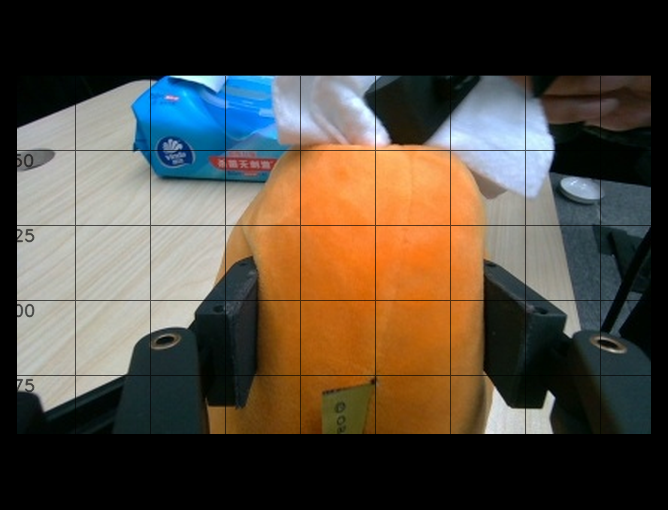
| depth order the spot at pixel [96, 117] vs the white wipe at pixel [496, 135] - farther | The spot at pixel [96, 117] |
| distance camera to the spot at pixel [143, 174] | 31.9 centimetres |
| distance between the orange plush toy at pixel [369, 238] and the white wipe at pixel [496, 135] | 6.5 centimetres |
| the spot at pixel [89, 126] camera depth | 39.4 centimetres |
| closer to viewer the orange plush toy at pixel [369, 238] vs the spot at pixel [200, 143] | The orange plush toy at pixel [369, 238] |
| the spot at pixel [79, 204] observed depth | 28.4 centimetres |
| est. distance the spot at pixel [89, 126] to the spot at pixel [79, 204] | 17.4 centimetres |
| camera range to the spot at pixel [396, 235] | 7.2 centimetres |
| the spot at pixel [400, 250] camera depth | 7.2 centimetres |
